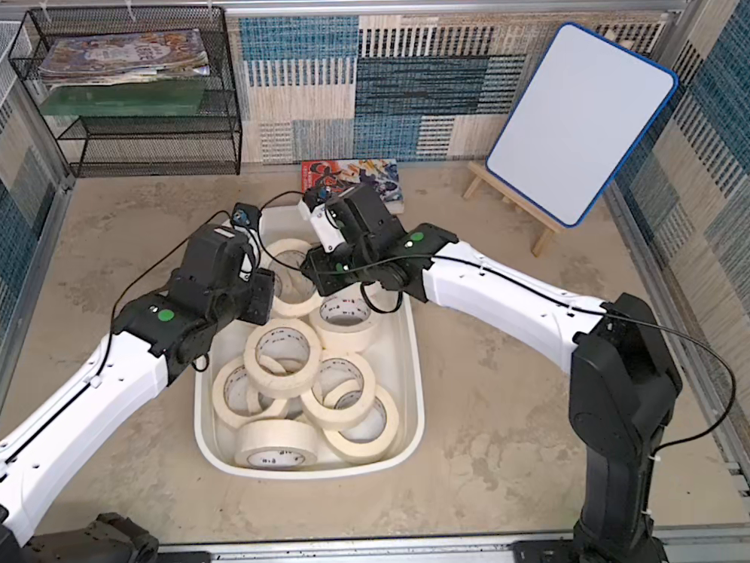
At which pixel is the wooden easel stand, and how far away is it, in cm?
(498, 187), 108.8 cm
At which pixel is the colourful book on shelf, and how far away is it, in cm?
(165, 53), 87.8 cm
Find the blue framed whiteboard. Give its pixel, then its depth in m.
(586, 99), 0.877 m
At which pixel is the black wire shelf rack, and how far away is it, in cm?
(153, 85), 82.9 cm
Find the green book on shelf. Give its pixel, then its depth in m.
(166, 96), 1.041 m
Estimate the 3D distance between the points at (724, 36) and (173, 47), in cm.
88.6
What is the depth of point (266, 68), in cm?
109.5
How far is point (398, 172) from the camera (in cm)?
121.1
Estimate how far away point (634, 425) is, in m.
0.493
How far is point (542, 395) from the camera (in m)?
0.916
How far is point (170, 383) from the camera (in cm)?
56.4
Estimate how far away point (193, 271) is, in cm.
60.1
